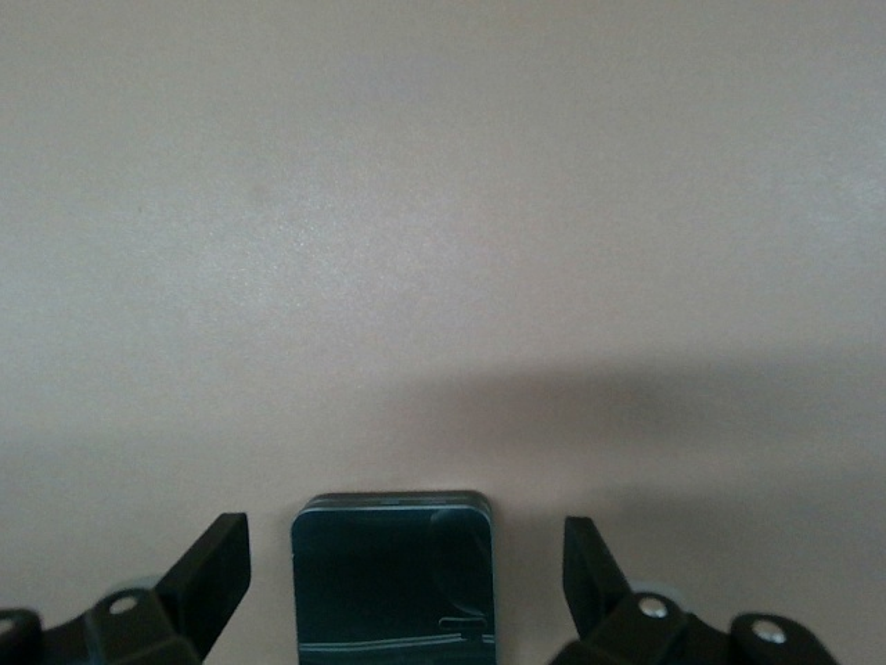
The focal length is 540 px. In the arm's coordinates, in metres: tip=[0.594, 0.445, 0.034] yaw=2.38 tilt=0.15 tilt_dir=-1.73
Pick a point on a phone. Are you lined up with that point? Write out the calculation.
Phone: at (392, 568)
Going straight down, the gripper lands at: (421, 506)
Error right in the image ≈ -0.010 m
Error up in the image ≈ -0.022 m
Image right, in the arm's axes = (cos(yaw), sin(yaw)) = (cos(2.38), sin(2.38)) = (-0.724, 0.690)
Image up, in the arm's axes = (-sin(yaw), cos(yaw)) = (-0.690, -0.724)
Move = error right * image right + error up * image up = -0.010 * (-0.724, 0.690) + (-0.022) * (-0.690, -0.724) = (0.022, 0.009) m
New position = tip + move = (0.594, 0.445) + (0.022, 0.009) = (0.616, 0.454) m
Distance to move = sqrt(0.022^2 + 0.009^2) = 0.024 m
Lined up (within 0.02 m)? 0.024 >= 0.02, so no
